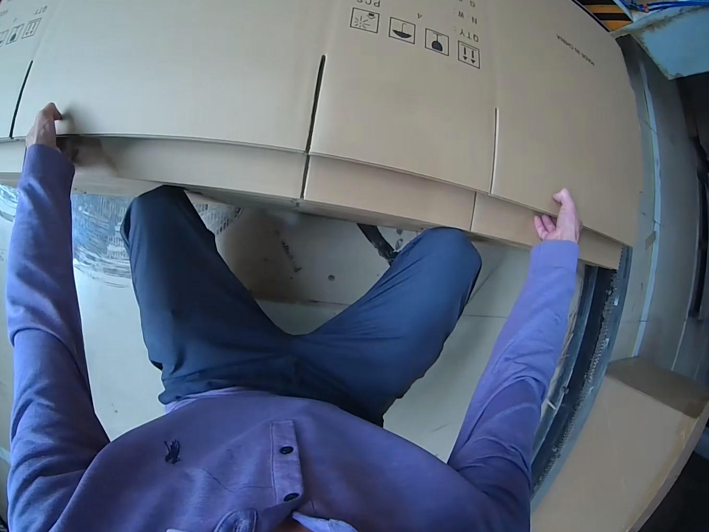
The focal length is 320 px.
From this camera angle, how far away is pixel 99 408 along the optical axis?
637mm

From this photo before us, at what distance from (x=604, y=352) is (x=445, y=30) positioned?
3.692 feet

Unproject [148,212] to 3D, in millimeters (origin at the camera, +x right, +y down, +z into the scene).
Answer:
(-325, -85, 429)

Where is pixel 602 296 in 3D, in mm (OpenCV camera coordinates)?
(869, 109, 865)

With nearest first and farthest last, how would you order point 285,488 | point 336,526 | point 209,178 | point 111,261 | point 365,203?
point 336,526 < point 285,488 < point 209,178 < point 365,203 < point 111,261

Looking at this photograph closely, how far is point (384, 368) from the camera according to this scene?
477mm

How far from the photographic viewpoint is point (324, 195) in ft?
1.56

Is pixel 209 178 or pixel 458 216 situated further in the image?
pixel 458 216

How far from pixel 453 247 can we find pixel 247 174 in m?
0.34

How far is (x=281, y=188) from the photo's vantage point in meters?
0.46

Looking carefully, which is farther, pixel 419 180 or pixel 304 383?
pixel 419 180

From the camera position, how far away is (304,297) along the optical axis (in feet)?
2.44

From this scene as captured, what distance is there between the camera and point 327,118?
406 mm

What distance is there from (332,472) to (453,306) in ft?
1.17

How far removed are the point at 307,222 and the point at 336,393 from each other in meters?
0.40

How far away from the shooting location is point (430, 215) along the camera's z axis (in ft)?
1.74

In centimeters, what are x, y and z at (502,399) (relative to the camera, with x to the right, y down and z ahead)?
(17.6, 15.4, 32.4)

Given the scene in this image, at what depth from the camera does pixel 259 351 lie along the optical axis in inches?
17.88

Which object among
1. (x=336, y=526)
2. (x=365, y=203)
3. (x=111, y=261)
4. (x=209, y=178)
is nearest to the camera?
(x=336, y=526)

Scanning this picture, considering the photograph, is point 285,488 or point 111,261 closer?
point 285,488

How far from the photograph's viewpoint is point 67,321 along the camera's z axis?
0.683ft

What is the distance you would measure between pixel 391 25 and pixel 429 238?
1.196 feet

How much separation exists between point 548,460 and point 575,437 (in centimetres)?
14.1
